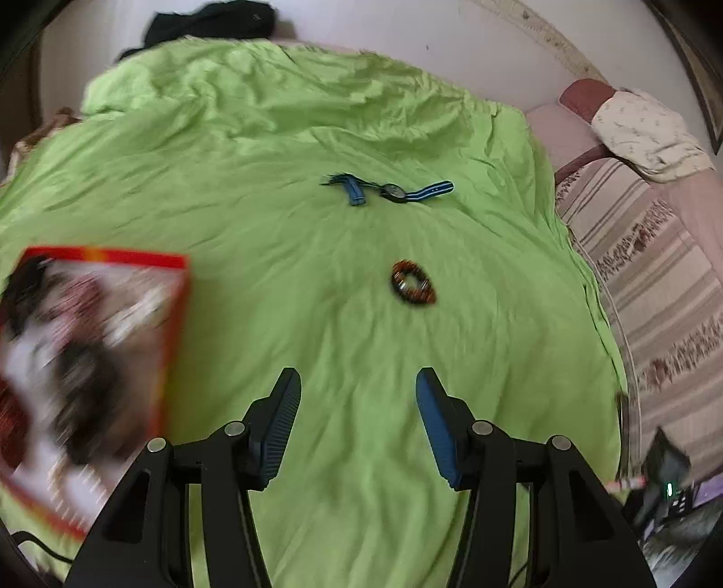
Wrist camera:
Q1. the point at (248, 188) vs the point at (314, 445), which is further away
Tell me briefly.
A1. It's the point at (248, 188).

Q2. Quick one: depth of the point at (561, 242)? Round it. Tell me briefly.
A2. The camera is 50 cm from the point at (561, 242).

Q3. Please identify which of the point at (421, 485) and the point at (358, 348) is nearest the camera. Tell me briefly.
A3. The closer one is the point at (421, 485).

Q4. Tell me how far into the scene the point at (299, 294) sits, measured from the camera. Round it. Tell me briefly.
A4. The point at (299, 294) sits about 27 cm away.

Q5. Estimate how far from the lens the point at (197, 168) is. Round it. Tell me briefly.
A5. It's roughly 32 cm from the lens.

